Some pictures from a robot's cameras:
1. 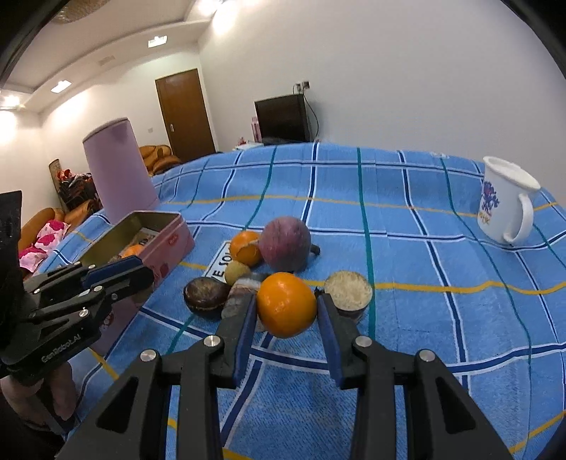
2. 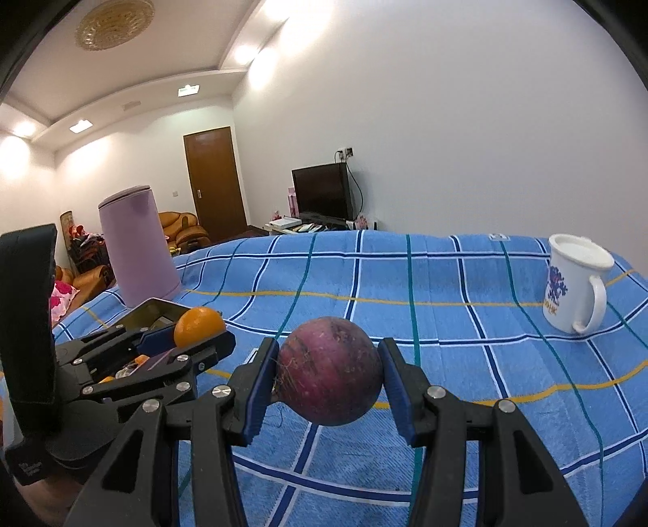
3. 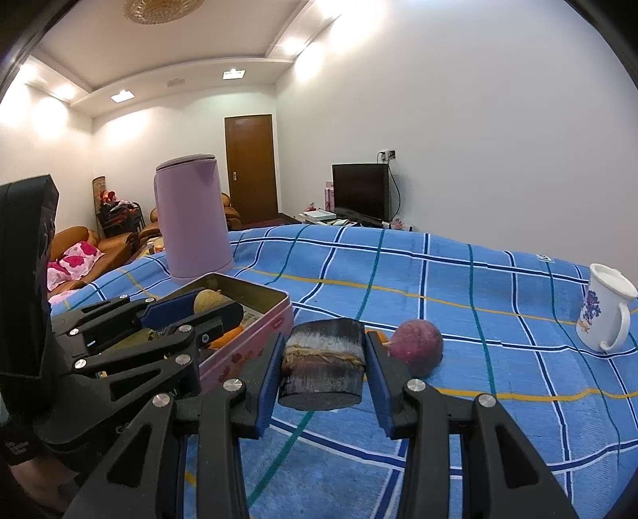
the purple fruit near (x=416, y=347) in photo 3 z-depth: 18.5 centimetres
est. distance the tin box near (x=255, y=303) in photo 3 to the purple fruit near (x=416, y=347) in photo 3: 20.6 centimetres
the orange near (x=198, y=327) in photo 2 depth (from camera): 14.9 centimetres
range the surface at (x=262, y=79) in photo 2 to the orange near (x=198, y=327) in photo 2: 345.8 centimetres
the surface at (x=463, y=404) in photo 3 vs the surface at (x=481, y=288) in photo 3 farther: the surface at (x=481, y=288) in photo 3
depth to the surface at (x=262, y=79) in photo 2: 233.5 centimetres
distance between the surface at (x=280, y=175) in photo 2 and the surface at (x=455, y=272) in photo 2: 283.3 centimetres
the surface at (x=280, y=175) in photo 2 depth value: 275.7 centimetres
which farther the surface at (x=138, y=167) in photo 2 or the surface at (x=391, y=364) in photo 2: the surface at (x=138, y=167) in photo 2
